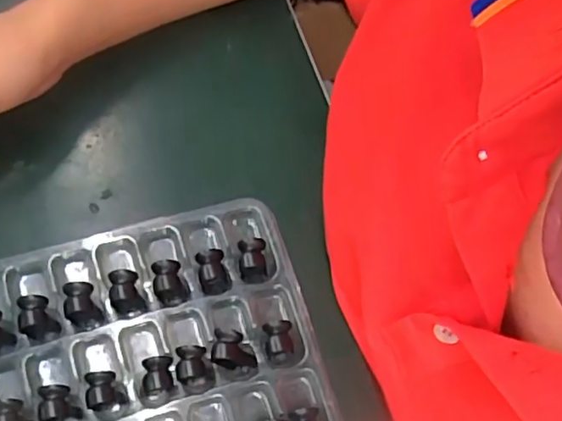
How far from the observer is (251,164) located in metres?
0.395

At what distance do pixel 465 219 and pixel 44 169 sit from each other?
10.61 inches

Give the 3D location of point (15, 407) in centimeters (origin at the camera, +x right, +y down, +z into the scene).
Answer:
(-13.4, 9.9, 29.5)

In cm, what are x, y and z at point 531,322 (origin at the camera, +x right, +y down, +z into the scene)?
(10.0, 4.5, 24.7)

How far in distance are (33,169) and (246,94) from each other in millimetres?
146

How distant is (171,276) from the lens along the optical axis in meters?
0.327

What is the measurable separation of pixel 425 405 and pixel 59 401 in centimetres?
18.2

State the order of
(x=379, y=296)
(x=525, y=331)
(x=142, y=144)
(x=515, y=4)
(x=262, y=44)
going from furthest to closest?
(x=262, y=44), (x=142, y=144), (x=379, y=296), (x=525, y=331), (x=515, y=4)

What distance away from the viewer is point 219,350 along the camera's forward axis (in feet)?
1.039

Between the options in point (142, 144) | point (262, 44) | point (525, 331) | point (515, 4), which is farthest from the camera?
point (262, 44)

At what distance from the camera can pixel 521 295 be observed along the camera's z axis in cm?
24.8

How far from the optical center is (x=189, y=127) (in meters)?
0.400

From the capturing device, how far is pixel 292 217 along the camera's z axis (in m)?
0.390

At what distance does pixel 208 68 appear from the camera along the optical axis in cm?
41.5

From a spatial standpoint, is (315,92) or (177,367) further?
(315,92)

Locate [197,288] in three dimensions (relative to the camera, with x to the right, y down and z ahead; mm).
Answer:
(-48, 44, 341)

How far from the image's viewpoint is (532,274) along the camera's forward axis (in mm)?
242

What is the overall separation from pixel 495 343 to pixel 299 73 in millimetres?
249

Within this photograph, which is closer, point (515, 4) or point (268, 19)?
point (515, 4)

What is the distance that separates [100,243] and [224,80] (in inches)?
5.84

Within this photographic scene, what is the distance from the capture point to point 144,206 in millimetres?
376

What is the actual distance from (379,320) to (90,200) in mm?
188

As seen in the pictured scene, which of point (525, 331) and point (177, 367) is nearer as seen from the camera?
point (525, 331)
